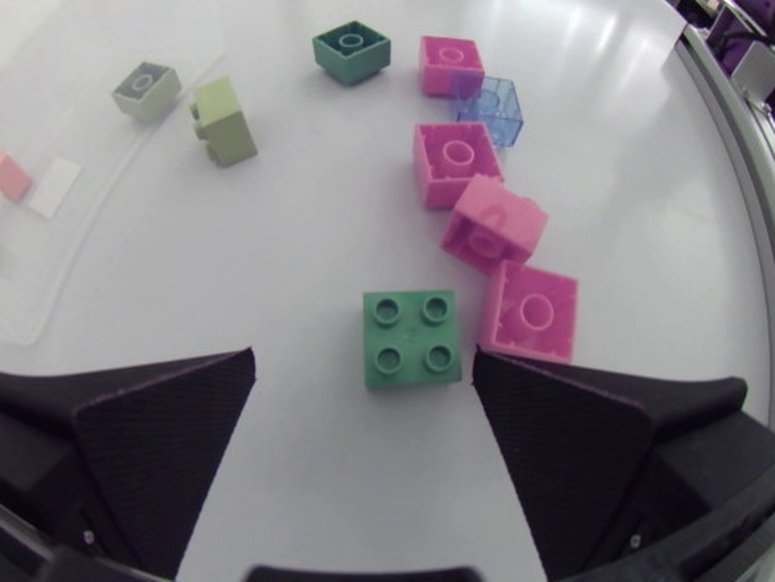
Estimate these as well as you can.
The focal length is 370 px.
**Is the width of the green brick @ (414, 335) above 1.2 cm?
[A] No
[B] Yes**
B

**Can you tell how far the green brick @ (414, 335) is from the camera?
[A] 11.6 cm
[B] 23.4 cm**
A

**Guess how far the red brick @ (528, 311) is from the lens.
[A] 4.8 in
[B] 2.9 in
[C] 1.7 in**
A

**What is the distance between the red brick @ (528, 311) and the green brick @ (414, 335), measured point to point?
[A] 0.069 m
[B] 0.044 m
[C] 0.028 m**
B

